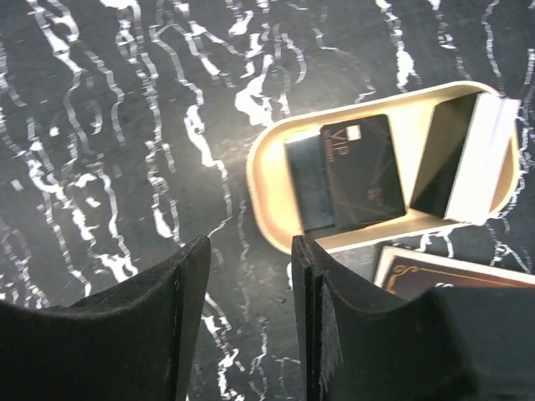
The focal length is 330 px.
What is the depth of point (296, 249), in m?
0.132
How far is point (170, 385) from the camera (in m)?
0.085
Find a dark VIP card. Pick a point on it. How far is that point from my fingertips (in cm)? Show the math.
Where the fingertips would meet: pixel (250, 240), depth ≈ 14.9 cm
Dark VIP card: pixel (359, 158), depth ≈ 26.2 cm
Ahead = object depth - fingertip depth = 26.2 - 14.9 = 11.3 cm
Right of the fingertips ≈ 8.1 cm
Down from the fingertips ≈ -5.3 cm
Distance = √(ahead² + right² + down²) = √(11.3² + 8.1² + (-5.3)²) = 14.9 cm
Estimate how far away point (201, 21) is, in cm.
26.1
